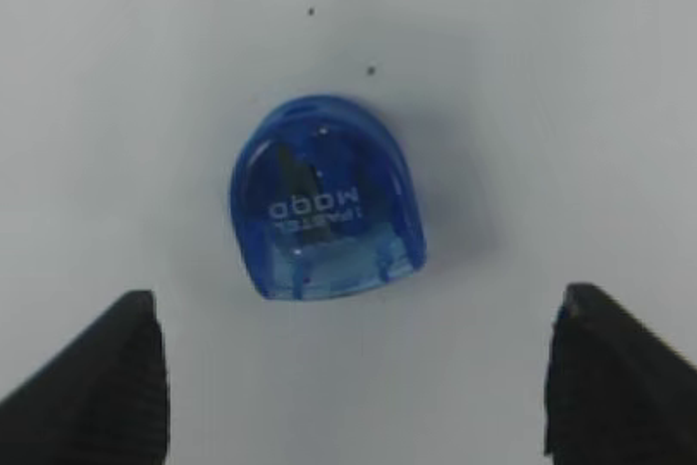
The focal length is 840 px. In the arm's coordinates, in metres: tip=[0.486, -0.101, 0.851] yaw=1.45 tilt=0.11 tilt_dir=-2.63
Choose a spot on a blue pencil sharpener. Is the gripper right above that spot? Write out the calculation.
Blue pencil sharpener: pixel (326, 198)
Spot straight below the gripper: (365, 187)
Offset right in the picture ≈ -0.008 m
Offset up in the picture ≈ -0.002 m
Picture right, in the arm's axes = (cos(yaw), sin(yaw)) = (cos(1.45), sin(1.45)) = (0.121, 0.993)
Picture up, in the arm's axes = (-sin(yaw), cos(yaw)) = (-0.993, 0.121)
Move = offset right × picture right + offset up × picture up = -0.008 × (0.121, 0.993) + (-0.002) × (-0.993, 0.121) = (0.001, -0.008) m
Goal = tip + move = (0.486, -0.101) + (0.001, -0.008) = (0.487, -0.109) m
Length of the move = √(0.001² + (-0.008)²) = 0.008 m
Lined up (within 0.02 m)? 0.008 < 0.02, so yes
